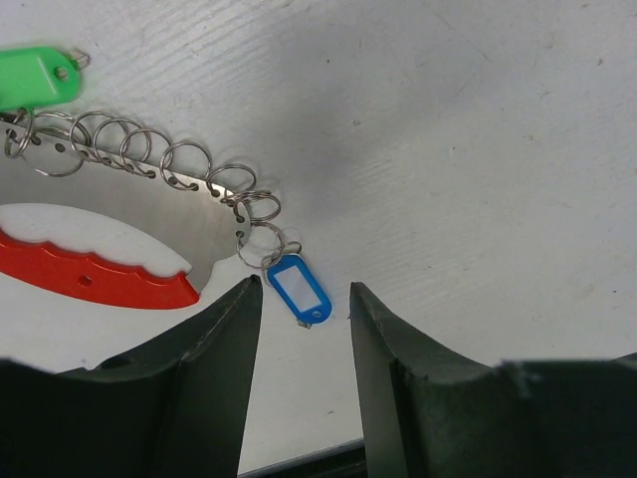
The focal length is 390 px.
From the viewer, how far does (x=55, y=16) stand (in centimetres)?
15.4

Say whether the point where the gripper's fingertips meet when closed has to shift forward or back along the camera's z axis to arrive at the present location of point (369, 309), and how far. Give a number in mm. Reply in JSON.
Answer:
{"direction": "back", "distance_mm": 40}

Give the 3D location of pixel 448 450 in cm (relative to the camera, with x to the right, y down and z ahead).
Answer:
(1.6, 2.5, 4.6)

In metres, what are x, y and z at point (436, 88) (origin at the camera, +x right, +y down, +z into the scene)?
(0.053, -0.069, 0.172)

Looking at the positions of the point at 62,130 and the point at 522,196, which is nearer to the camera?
the point at 62,130

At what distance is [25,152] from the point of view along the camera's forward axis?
174mm

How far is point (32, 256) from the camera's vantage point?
7.82 inches

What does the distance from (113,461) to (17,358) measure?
24.7cm

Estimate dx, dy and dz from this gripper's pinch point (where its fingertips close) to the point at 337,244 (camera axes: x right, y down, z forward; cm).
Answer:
(1.6, -1.7, 5.9)

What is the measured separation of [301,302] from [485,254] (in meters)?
0.105

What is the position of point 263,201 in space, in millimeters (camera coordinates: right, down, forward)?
(-26, -21, 194)

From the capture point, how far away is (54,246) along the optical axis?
20.1 centimetres

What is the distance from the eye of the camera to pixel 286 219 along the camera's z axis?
20.0 centimetres

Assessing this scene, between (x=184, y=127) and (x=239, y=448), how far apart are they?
0.439ft

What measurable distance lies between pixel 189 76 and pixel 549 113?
163 millimetres

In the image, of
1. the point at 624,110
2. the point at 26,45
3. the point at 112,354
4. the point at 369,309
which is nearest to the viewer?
the point at 369,309

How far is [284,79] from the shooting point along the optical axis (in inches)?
6.62

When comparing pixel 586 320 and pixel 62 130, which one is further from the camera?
pixel 586 320

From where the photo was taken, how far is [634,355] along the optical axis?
258 millimetres

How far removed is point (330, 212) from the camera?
7.85 inches

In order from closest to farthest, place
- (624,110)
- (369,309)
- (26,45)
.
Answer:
(369,309)
(26,45)
(624,110)

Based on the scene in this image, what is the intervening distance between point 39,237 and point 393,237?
0.183 m

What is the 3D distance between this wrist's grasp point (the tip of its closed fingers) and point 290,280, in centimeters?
6.5

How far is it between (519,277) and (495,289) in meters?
0.015

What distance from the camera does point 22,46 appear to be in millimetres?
158

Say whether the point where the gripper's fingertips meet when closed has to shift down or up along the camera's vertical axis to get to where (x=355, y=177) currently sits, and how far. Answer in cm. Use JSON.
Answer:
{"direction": "up", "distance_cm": 4.9}
